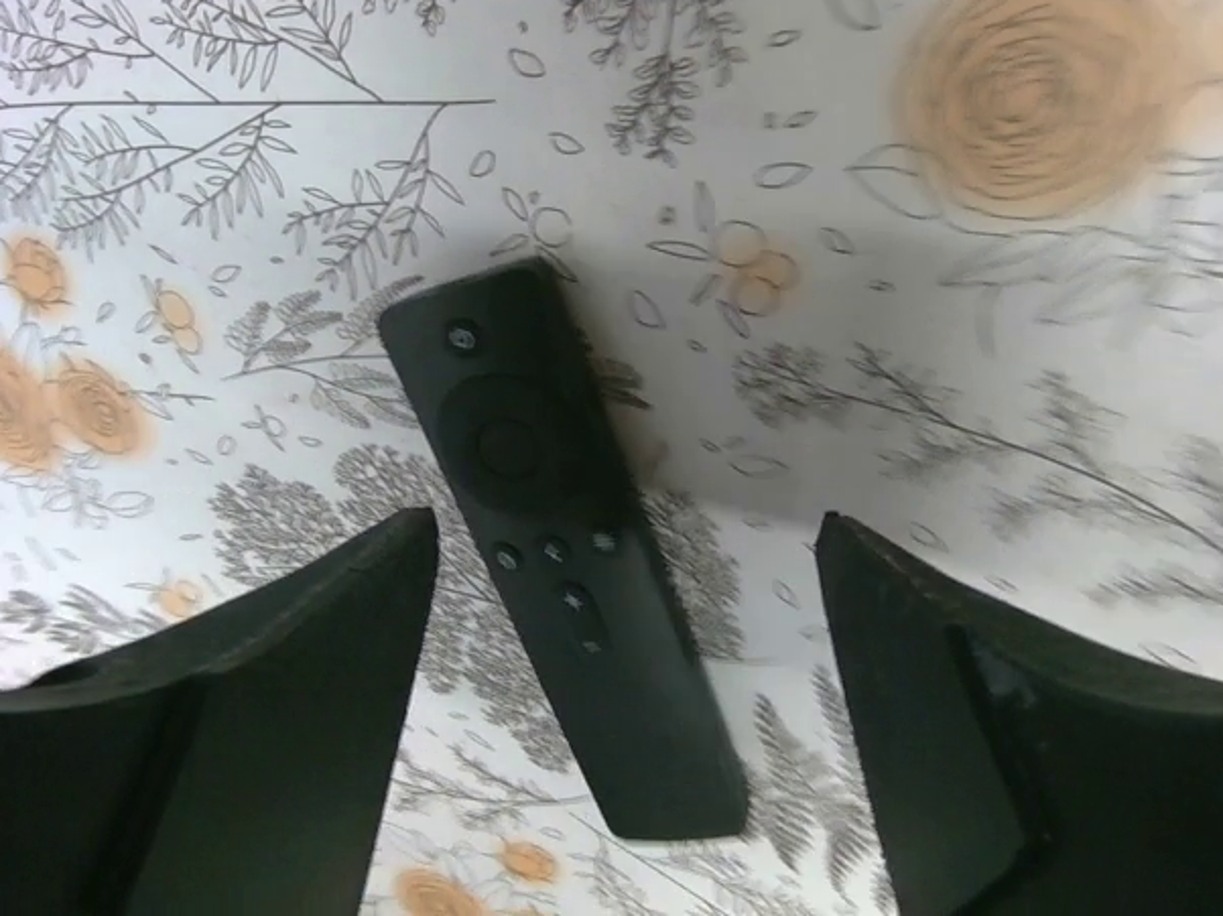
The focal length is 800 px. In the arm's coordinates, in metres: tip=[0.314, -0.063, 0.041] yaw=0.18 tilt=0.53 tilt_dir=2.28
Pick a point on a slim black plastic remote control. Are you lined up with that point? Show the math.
Slim black plastic remote control: pixel (559, 551)
Where the gripper would land: (660, 475)
Offset right in the image ≈ -0.019 m
Offset up in the image ≈ -0.016 m
Image right, in the arm's axes = (cos(yaw), sin(yaw)) = (cos(0.18), sin(0.18)) = (0.984, 0.179)
Image up, in the arm's axes = (-sin(yaw), cos(yaw)) = (-0.179, 0.984)
Move = offset right * image right + offset up * image up = -0.019 * (0.984, 0.179) + (-0.016) * (-0.179, 0.984) = (-0.016, -0.019) m
Target = tip + move = (0.314, -0.063) + (-0.016, -0.019) = (0.298, -0.082) m
Distance to move = sqrt((-0.016)^2 + (-0.019)^2) = 0.025 m
Lined up (within 0.02 m)? 0.025 >= 0.02, so no
